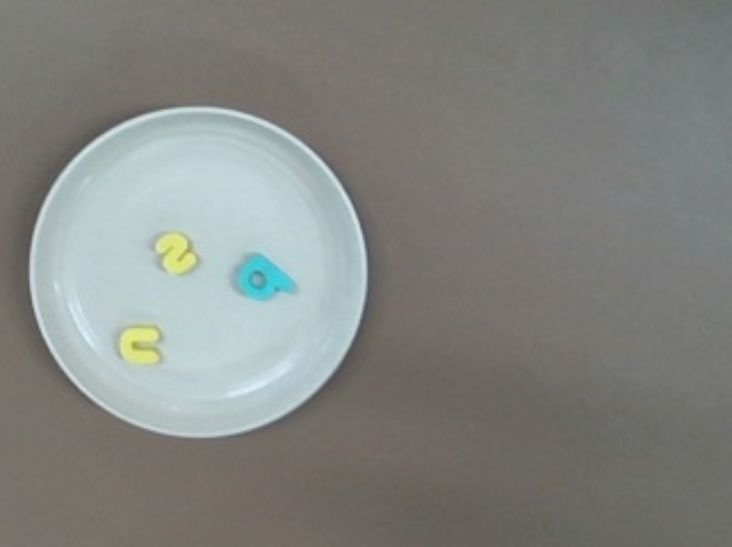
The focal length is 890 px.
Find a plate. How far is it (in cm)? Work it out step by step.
Location: (199, 258)
Endpoints: (30, 272), (366, 272)
Apparent span = 366 − 30 = 336 px
True span ≈ 20.1 cm
Depth = focal length × true span / apparent span = 890 × 20.1 / 336 = 53.2 cm
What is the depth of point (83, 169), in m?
0.52
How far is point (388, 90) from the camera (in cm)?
51.9
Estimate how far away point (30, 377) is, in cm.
56.0
